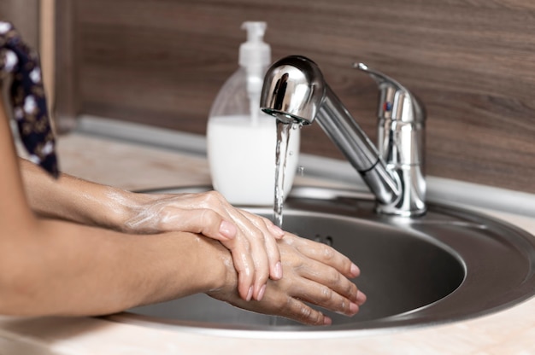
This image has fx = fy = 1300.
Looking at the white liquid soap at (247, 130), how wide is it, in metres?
0.09 m
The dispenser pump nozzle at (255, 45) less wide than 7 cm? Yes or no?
yes
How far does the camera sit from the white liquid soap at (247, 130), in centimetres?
131 cm
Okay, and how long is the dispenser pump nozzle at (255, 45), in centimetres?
5 cm
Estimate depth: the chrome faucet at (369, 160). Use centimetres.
128 cm
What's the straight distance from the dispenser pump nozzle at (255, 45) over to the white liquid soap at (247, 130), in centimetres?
9 cm
